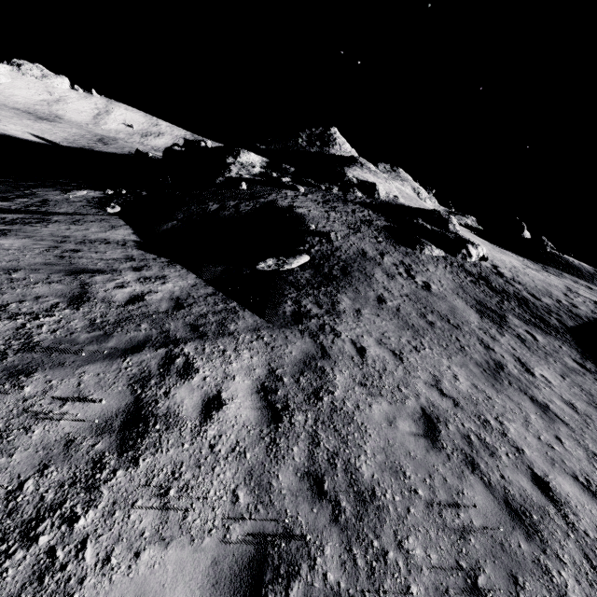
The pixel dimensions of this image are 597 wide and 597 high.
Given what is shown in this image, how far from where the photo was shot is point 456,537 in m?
3.99

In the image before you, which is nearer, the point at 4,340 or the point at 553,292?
the point at 4,340

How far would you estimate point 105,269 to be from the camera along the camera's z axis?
8.74 m

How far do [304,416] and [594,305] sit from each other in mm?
23109

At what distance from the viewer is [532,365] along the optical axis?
957cm

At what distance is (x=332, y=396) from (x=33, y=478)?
4.40 metres

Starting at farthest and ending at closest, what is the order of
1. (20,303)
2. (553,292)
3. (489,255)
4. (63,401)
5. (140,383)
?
(489,255)
(553,292)
(20,303)
(140,383)
(63,401)

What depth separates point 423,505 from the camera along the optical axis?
4.29 meters

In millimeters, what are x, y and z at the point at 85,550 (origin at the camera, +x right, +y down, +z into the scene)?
(-2120, 2510, 2969)

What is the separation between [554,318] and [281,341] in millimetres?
15296

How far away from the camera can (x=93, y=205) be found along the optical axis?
16.6m

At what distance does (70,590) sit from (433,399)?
638 cm

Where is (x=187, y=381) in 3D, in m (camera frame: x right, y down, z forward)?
(-1.94, 1.43, 5.18)

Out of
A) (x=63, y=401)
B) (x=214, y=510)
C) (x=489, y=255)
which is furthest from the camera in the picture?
(x=489, y=255)

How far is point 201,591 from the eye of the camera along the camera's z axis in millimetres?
2994

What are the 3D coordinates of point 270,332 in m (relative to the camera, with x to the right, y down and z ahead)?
(-0.69, 0.83, 7.27)

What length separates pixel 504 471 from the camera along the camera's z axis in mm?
5230

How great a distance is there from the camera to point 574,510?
4875 mm

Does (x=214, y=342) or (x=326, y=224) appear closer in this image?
(x=214, y=342)

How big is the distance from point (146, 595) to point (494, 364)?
31.4ft

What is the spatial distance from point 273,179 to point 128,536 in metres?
30.4

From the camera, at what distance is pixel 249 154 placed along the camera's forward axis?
30.9m

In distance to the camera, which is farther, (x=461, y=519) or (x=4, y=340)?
(x=4, y=340)
